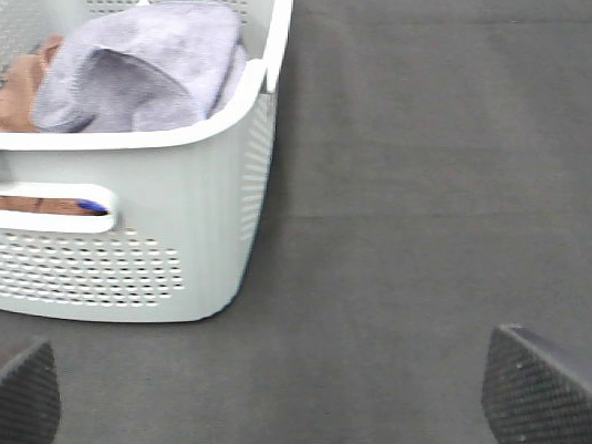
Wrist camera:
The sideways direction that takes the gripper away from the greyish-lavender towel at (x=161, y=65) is right.
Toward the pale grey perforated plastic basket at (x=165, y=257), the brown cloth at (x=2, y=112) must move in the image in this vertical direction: down.
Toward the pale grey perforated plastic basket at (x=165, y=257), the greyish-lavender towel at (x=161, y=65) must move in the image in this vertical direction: down.
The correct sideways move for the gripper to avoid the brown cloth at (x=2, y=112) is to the right.
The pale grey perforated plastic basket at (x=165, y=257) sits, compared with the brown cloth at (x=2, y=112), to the right in the photo.
